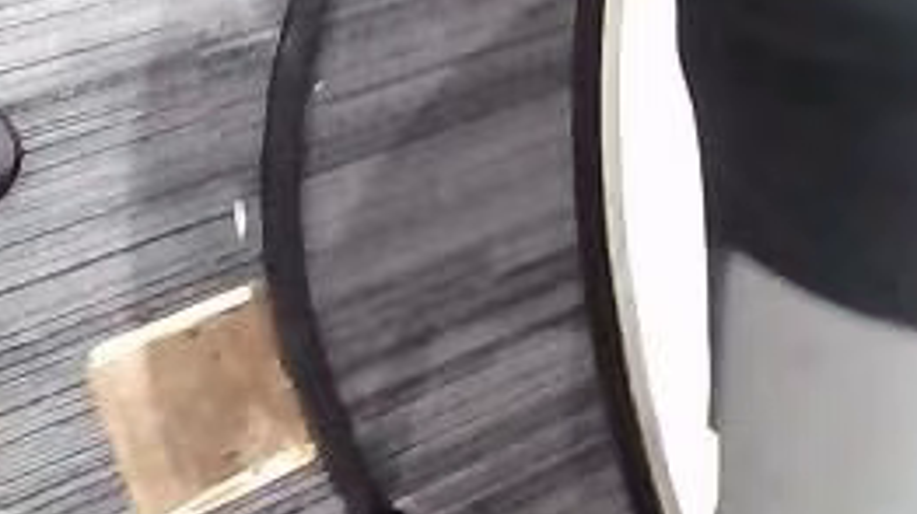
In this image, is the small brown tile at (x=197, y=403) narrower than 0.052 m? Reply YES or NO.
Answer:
NO
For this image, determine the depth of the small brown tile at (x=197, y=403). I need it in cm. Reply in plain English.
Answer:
Seen from the camera, the small brown tile at (x=197, y=403) lies at a depth of 56.8 cm.
